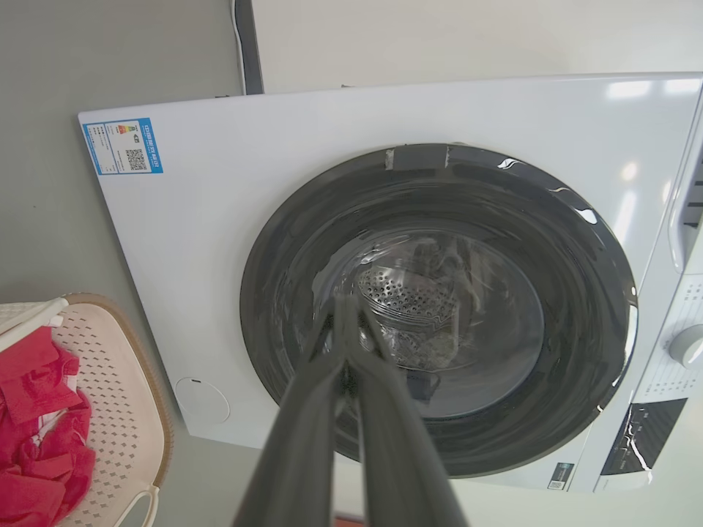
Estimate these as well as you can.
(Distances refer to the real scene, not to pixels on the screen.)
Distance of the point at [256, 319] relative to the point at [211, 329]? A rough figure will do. 101 mm
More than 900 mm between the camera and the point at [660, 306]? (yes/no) no
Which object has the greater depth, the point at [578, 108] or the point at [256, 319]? the point at [256, 319]
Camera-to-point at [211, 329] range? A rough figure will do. 497 mm
